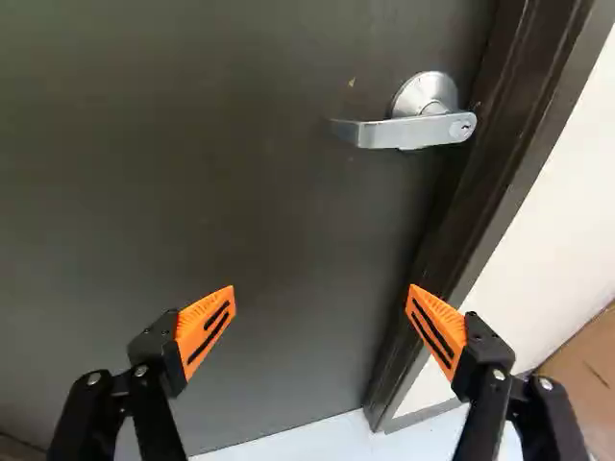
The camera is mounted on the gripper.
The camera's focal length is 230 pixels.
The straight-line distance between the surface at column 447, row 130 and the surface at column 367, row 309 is 14.7 in.
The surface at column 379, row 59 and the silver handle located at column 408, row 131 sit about 3.6 in from each other.
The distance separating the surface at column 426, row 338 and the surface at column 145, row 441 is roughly 6.0 in.
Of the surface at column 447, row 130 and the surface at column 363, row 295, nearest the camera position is the surface at column 447, row 130.
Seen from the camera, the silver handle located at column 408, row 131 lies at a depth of 8.4 in.
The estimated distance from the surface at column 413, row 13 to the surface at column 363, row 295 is 16.2 in.
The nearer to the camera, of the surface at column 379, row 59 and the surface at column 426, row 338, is the surface at column 426, row 338.
